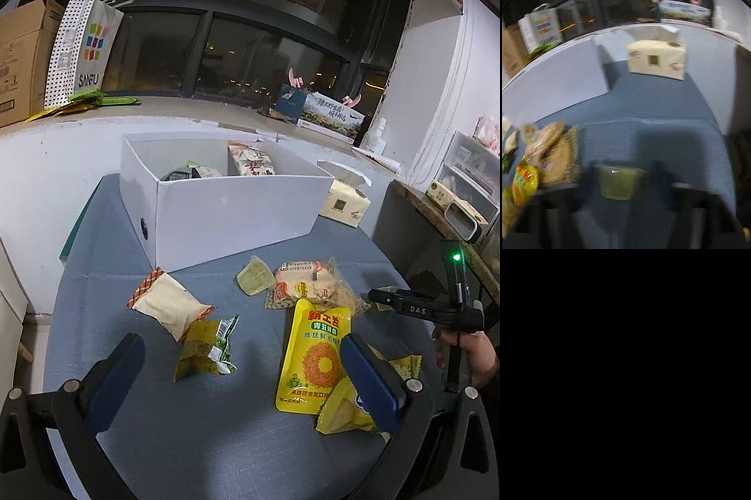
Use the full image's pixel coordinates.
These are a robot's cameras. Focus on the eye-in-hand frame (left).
How much jaw opening does the small green jelly cup at 255,277 require?
42 mm
Checking: how far is the blue tablecloth at 209,442 from my camera right now?
151 mm
What is the depth value of the small green jelly cup at 255,277?
271 mm
Tell me the distance from the viewpoint to the tissue pack at 346,202.
455 mm
